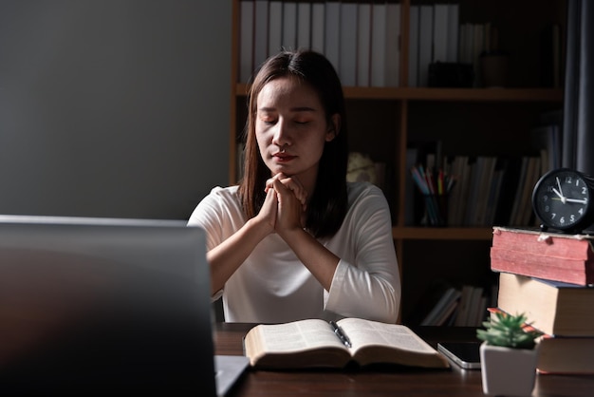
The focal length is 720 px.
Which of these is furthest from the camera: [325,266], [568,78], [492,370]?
[568,78]

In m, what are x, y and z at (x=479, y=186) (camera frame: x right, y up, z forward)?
(0.64, 0.04, 2.51)

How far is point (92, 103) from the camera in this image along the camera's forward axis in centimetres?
277

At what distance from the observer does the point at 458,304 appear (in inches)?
98.7

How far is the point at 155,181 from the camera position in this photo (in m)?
2.78

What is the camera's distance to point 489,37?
2.56m

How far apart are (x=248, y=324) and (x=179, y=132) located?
150cm

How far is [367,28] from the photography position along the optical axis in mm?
2463

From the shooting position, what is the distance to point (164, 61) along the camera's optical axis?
2.77m

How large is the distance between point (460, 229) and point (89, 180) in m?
1.40

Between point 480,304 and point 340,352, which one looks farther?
point 480,304

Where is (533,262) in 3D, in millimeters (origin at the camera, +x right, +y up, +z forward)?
(374, -101, 1139)

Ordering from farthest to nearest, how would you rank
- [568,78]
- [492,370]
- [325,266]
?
[568,78] > [325,266] > [492,370]

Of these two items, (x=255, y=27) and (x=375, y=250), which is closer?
(x=375, y=250)

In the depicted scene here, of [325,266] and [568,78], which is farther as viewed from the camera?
[568,78]

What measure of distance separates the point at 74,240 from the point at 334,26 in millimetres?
1870

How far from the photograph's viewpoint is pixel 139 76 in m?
2.77

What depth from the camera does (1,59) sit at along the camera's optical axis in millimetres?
2746

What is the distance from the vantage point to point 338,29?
2.47 meters

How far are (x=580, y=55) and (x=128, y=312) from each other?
192 cm

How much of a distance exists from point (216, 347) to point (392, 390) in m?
0.35

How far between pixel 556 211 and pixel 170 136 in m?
1.87

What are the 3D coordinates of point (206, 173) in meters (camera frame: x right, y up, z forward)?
(-0.35, 0.10, 2.79)
